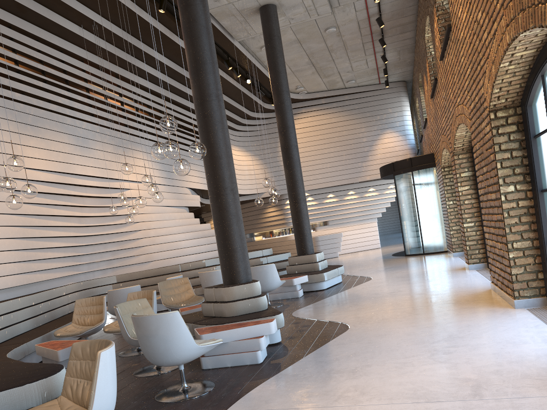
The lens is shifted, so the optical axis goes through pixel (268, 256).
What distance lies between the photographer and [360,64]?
14.9 metres

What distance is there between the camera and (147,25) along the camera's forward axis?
9441mm

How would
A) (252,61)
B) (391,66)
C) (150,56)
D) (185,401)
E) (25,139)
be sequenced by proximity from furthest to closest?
(391,66) → (252,61) → (150,56) → (25,139) → (185,401)

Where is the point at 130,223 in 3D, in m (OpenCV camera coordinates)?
(-2.58, -0.60, 8.84)

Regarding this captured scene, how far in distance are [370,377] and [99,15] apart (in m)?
8.37

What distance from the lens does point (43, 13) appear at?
776cm

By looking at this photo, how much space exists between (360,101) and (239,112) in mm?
4682

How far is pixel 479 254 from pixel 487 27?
16.7ft

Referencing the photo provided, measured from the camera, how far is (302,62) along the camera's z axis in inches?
550

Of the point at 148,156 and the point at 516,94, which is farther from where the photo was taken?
the point at 148,156

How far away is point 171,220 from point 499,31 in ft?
27.6

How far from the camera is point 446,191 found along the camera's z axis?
1154cm

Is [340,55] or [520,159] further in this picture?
[340,55]

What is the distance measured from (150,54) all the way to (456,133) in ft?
21.9

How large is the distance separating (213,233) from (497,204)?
7718mm

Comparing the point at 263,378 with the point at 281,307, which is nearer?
the point at 263,378

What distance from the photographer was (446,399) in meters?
3.08

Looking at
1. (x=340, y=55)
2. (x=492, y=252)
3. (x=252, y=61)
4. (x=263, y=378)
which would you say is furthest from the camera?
(x=340, y=55)

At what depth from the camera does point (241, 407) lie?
11.6 ft

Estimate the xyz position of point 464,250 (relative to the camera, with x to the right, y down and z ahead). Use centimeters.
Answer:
(385, -10, 923)

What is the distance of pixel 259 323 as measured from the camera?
483cm

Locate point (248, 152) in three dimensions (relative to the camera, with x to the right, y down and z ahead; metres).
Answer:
(-0.75, -3.88, 17.72)

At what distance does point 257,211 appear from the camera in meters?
19.4
